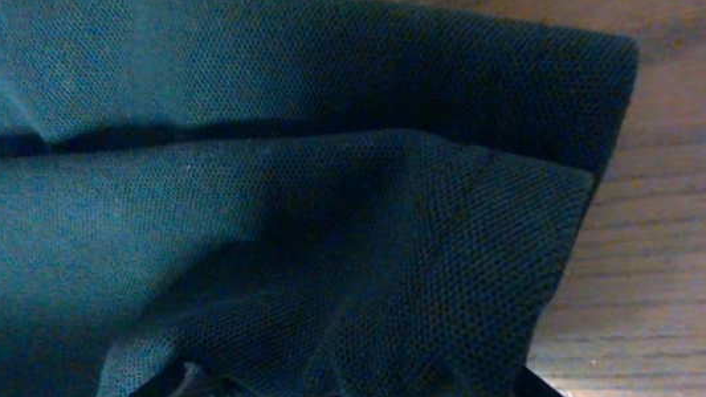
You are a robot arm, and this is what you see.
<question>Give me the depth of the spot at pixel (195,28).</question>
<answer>7.9 cm.</answer>
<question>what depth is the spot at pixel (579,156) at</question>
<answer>7.3 cm.</answer>
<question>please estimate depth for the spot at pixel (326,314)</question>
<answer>7.3 cm.</answer>
